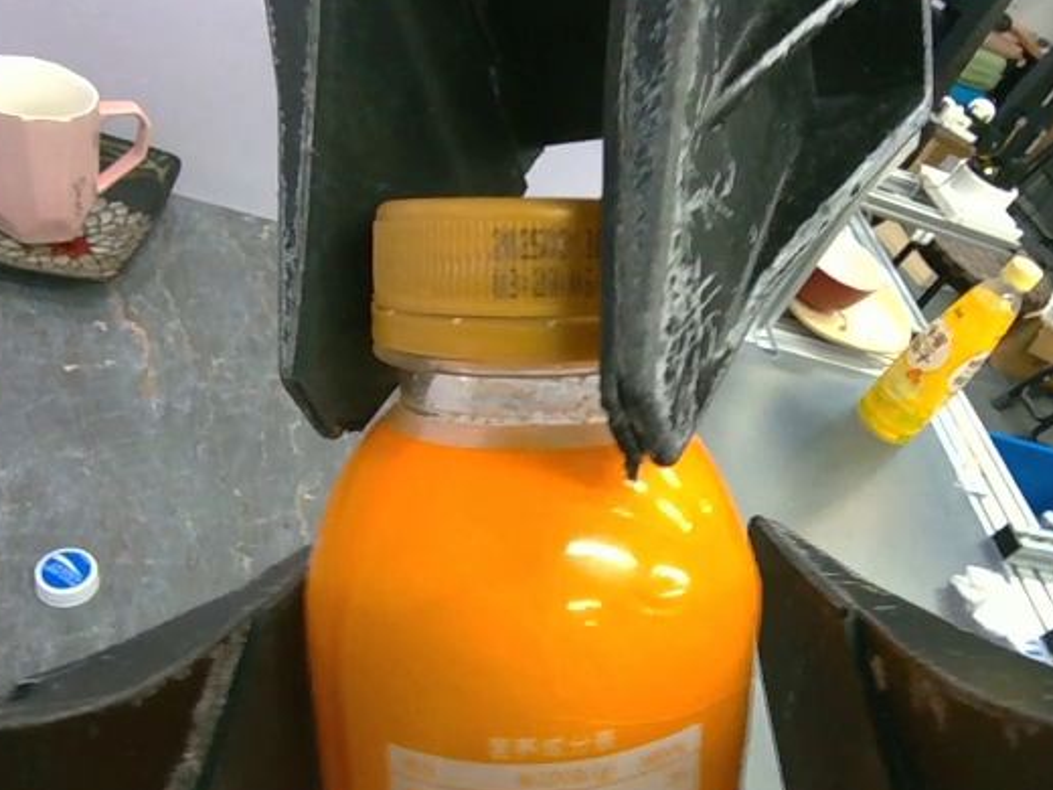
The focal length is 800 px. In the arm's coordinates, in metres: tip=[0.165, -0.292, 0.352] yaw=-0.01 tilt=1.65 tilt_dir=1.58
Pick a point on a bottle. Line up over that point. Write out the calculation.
Bottle: pixel (533, 622)
Going straight down, the gripper lands at: (556, 533)
Gap right in the picture: about -0.017 m
Gap up in the picture: about -0.047 m
Picture right, in the arm's axes = (cos(yaw), sin(yaw)) = (cos(-0.01), sin(-0.01)) = (1.000, -0.010)
Picture up, in the arm's axes = (-sin(yaw), cos(yaw)) = (0.010, 1.000)
Move = gap right * picture right + gap up * picture up = -0.017 * (1.000, -0.010) + (-0.047) * (0.010, 1.000) = (-0.017, -0.047) m
New position = tip + move = (0.165, -0.292) + (-0.017, -0.047) = (0.148, -0.339) m
Length of the move = sqrt((-0.017)^2 + (-0.047)^2) = 0.050 m
Lined up before moving (within 0.02 m)? 0.050 >= 0.02, so no
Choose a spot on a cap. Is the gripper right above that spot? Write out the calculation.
Cap: pixel (493, 280)
Going straight down, the gripper lands at: (556, 533)
Gap right in the picture: about -0.028 m
Gap up in the picture: about -0.019 m (as if seen from straight overhead; perspective puts the point's pixel above the landing spot)
Picture right, in the arm's axes = (cos(yaw), sin(yaw)) = (cos(-0.01), sin(-0.01)) = (1.000, -0.010)
Picture up, in the arm's axes = (-sin(yaw), cos(yaw)) = (0.010, 1.000)
Move = gap right * picture right + gap up * picture up = -0.028 * (1.000, -0.010) + (-0.019) * (0.010, 1.000) = (-0.028, -0.019) m
New position = tip + move = (0.165, -0.292) + (-0.028, -0.019) = (0.137, -0.311) m
Length of the move = sqrt((-0.028)^2 + (-0.019)^2) = 0.034 m
Lined up (within 0.02 m)? 0.034 >= 0.02, so no
